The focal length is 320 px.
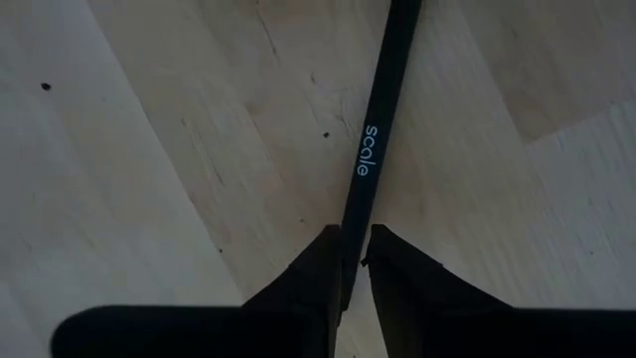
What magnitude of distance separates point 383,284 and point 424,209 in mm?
41

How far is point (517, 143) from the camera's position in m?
0.11

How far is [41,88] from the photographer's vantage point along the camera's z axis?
0.467 ft

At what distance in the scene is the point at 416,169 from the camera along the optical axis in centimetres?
11.6

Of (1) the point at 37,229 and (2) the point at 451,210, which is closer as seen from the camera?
(2) the point at 451,210

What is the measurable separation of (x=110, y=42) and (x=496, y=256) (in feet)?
0.56

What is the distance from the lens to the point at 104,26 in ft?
0.43

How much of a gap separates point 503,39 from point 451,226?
64 mm

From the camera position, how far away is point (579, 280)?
111mm

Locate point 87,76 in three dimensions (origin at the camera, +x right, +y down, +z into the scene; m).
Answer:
(-0.098, -0.045, 0.136)

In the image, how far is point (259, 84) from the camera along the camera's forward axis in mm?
122

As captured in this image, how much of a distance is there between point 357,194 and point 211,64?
7.5 centimetres

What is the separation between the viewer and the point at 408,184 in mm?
117

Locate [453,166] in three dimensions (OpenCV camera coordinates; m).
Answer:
(0.047, -0.005, 0.113)

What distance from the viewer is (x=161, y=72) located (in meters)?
0.13

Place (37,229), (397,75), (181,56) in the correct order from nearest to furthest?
(397,75)
(181,56)
(37,229)

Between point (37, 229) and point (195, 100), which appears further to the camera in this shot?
point (37, 229)
